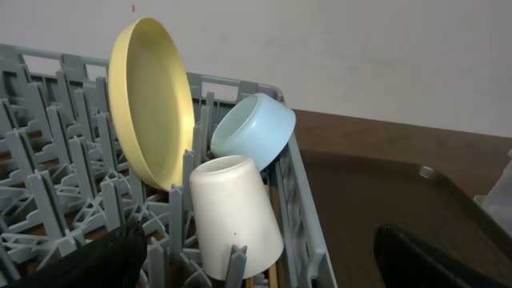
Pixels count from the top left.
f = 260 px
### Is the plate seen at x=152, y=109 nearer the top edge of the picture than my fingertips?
Yes.

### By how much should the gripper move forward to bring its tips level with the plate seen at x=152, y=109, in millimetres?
~220 millimetres.

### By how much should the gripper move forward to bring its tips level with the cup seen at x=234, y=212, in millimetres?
~83 millimetres.

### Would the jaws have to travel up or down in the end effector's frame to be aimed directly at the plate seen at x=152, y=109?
Down.

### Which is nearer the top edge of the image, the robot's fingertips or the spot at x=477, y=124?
The spot at x=477, y=124.

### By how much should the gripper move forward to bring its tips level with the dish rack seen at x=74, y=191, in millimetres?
~161 millimetres.

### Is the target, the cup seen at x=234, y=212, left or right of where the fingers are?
Left.

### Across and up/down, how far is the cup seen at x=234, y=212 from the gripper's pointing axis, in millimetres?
Left by 17 millimetres, down by 60 millimetres.

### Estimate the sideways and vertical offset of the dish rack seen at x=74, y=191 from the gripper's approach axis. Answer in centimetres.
Left by 20.2 centimetres, down by 9.9 centimetres.

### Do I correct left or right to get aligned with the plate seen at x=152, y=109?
Left.

